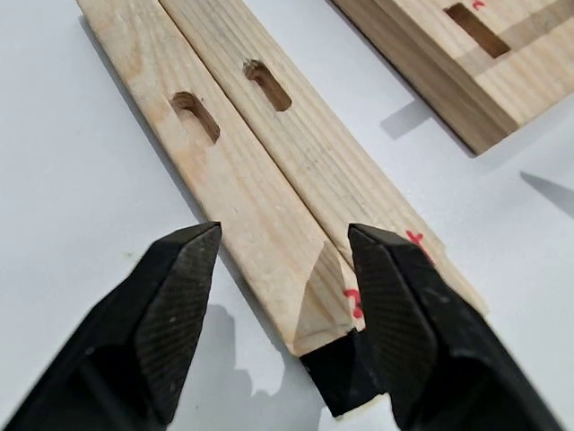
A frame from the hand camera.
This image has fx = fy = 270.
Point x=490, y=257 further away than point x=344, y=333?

yes

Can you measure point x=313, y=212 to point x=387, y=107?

approx. 81 millimeters

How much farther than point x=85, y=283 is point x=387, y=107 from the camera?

approx. 31 millimeters

